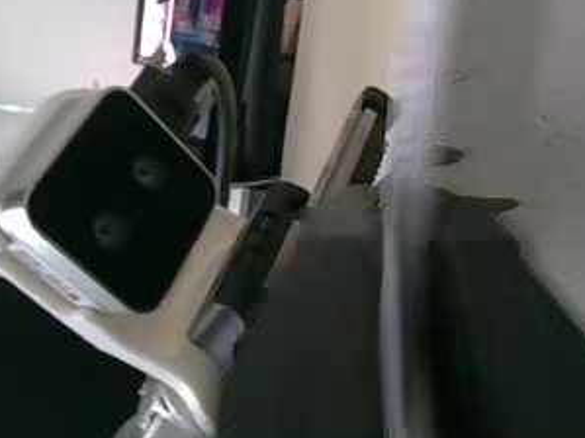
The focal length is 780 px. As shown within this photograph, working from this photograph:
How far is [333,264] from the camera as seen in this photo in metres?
0.08

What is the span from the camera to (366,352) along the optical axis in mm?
68

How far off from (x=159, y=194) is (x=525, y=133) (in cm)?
10.3

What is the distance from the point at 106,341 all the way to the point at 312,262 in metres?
0.13

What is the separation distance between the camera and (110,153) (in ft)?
0.62

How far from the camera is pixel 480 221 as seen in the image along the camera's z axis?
82 millimetres

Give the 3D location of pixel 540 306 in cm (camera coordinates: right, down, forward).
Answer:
(2.3, 0.8, 7.1)

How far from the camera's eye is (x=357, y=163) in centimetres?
19.7

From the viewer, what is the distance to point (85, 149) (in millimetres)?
185

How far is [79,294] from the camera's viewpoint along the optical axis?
0.19 meters

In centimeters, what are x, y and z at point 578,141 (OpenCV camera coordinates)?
(4.6, -1.2, 12.1)

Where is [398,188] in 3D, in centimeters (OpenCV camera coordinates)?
(1.2, -0.4, 9.0)

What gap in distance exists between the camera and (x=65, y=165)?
181 mm

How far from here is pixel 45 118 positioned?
0.632 feet
